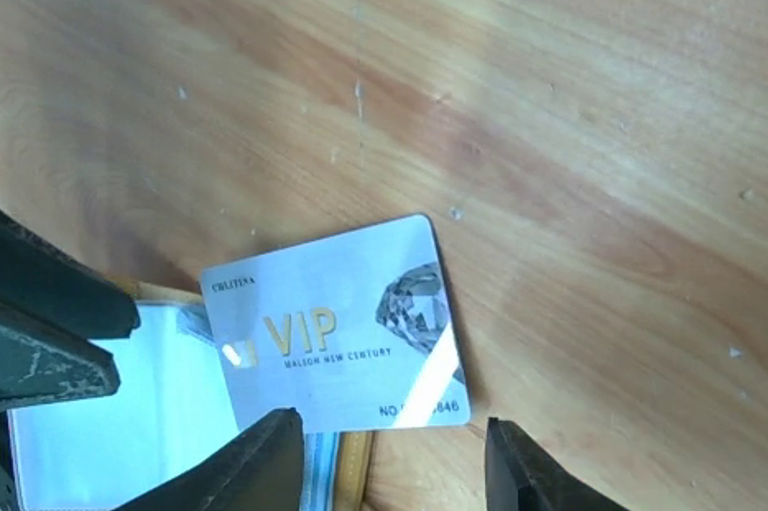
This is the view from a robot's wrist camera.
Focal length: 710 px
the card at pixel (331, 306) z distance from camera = 8 inches
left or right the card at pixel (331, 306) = Left
